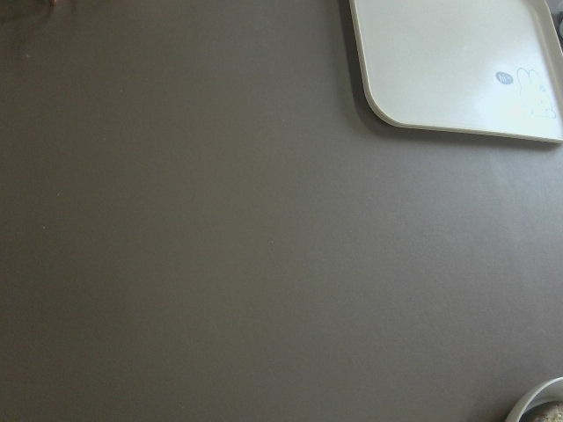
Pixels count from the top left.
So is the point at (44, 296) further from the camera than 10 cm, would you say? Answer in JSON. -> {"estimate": true}
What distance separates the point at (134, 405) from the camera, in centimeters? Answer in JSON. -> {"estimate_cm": 24.8}
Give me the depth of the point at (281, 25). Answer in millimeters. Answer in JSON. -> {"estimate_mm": 369}
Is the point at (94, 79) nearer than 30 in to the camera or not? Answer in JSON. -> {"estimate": true}
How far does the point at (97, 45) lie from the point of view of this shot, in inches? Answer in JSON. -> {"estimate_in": 11.8}
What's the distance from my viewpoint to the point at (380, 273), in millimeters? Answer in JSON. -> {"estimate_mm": 339}
